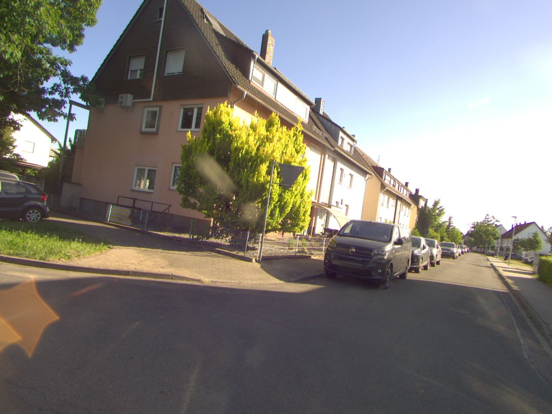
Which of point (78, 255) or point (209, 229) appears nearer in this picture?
point (78, 255)

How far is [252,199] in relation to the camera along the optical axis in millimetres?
10637

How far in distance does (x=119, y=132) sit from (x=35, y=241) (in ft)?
41.6

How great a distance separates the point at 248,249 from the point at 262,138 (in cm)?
389

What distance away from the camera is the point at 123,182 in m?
19.3

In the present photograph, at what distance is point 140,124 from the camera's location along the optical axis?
744 inches

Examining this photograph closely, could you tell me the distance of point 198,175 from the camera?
37.7ft

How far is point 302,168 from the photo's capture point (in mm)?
10023

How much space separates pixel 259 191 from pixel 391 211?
3782 centimetres

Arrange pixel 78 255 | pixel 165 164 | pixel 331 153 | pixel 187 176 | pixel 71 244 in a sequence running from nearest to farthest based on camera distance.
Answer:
pixel 78 255 → pixel 71 244 → pixel 187 176 → pixel 165 164 → pixel 331 153

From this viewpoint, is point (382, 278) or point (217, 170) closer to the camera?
point (382, 278)

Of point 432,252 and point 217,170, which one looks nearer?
point 217,170

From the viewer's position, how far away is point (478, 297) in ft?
34.1

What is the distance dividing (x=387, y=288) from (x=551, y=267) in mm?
14308

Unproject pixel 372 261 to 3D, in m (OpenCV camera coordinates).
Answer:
(2.60, 1.41, 9.00)

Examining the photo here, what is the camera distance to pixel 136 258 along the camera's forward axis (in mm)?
8424

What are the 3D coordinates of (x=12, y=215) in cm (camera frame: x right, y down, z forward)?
(-868, 29, 1164)

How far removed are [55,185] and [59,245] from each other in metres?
17.8

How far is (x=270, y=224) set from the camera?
11.0 m

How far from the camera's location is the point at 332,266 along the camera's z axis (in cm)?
959

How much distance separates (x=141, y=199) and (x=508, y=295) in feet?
56.7

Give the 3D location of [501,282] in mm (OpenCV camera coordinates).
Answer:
(11744, 3777, 17107)

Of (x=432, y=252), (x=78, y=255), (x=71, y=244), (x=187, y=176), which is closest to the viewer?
(x=78, y=255)
